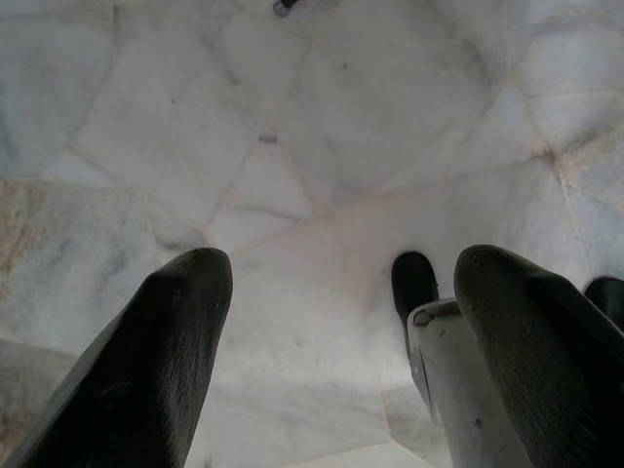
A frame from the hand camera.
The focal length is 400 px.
Is it more than 100 centimetres from the camera to point (357, 397)? Answer yes or no.
No.
Point (251, 357) — depth? Answer in a sentence.
Point (251, 357) lies at roughly 70.1 centimetres from the camera.
How far is point (510, 141) from where the picture was taken? Answer in a sentence.
By my estimate, point (510, 141) is 64.5 centimetres from the camera.
Is point (456, 220) nearer than 100 centimetres to the camera or not? Answer yes or no.
Yes.
How far is point (204, 236) from where the picture was taken? Answer in a sentence.
In this image, the depth of point (204, 236) is roughly 71.4 centimetres.
Looking at this photo, what's the depth of point (279, 264)? Answer in a sentence.
The distance from the camera to point (279, 264) is 69.4 centimetres.
Tell me how far into the scene point (568, 90) sits, measured from the camera. Answer in a sentence.
The depth of point (568, 90) is 63.6 centimetres.
